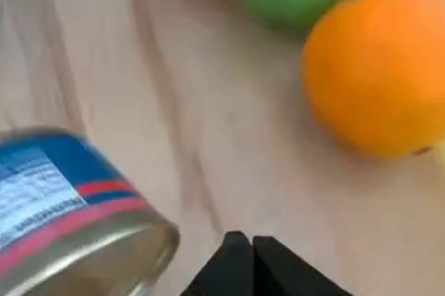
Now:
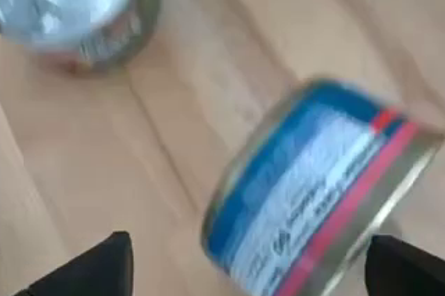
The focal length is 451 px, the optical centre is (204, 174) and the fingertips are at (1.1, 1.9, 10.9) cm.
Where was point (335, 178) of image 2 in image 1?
[4, 228]
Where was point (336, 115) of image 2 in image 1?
[47, 167]
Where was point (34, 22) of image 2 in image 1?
out of view
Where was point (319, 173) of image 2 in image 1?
out of view
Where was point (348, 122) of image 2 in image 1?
[53, 177]
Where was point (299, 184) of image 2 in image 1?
out of view
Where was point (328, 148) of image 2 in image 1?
[14, 195]
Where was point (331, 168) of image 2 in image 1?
[5, 217]
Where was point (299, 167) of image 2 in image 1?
out of view
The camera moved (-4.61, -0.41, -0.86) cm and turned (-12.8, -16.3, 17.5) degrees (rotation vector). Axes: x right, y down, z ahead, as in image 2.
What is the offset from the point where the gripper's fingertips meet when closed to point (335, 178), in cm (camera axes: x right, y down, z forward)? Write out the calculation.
Match in image 1: (4, 228)
Lens distortion: small
With the camera's turn undone = (4, 228) rotated by (12.8, 16.3, -17.5) degrees = (152, 162)
Shift in x = 152 - 335 = -183 px
Pixels from centre = 152 - 204 = -52 px
Depth = (focal length · move right - pixels from centre · move ahead) / shift = (451 · (-4.61) - (-52) · (-0.86)) / (-183) = (-2079.11 - 44.72) / (-183) = -2123.83 / (-183) = 11.6 cm
Right of the camera = (x - centre x) · depth / focal length = (335 - 204) · 11.6 / 451 = 3.4 cm
Down from the camera = (y - centre y) · depth / focal length = (178 - 174) · 11.6 / 451 = 0.1 cm
Offset = (right, down, depth) - fingertips = (3.4, 0.1, 11.6) - (1.1, 1.9, 10.9) = (2.3, -1.8, 0.7) cm
Is that point where the fingertips would close? maybe
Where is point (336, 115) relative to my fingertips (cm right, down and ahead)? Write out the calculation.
Match in image 1: (47, 167)
Lens distortion: small
With the camera's turn undone = (47, 167) rotated by (12.8, 16.3, -17.5) degrees = (168, 96)
Shift in x = 168 - 336 = -168 px
Pixels from centre = 168 - 204 = -36 px
Depth = (focal length · move right - pixels from centre · move ahead) / shift = (451 · (-4.61) - (-36) · (-0.86)) / (-168) = (-2079.11 - 30.96) / (-168) = -2110.07 / (-168) = 12.6 cm
Right of the camera = (x - centre x) · depth / focal length = (336 - 204) · 12.6 / 451 = 3.7 cm
Down from the camera = (y - centre y) · depth / focal length = (115 - 174) · 12.6 / 451 = -1.6 cm
Offset = (right, down, depth) - fingertips = (3.7, -1.6, 12.6) - (1.1, 1.9, 10.9) = (2.6, -3.5, 1.7) cm
Is that point where the fingertips would close? no
